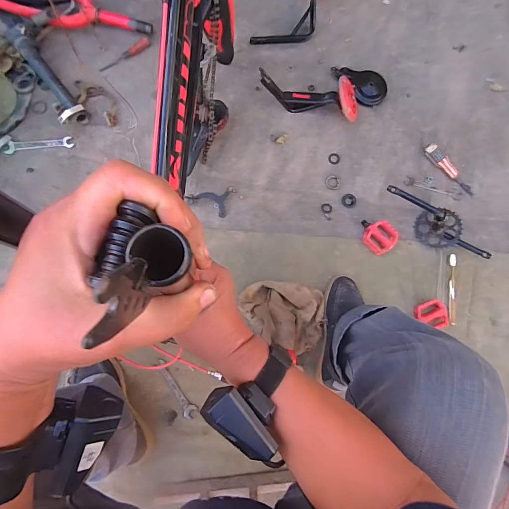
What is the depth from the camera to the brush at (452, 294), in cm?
87.6
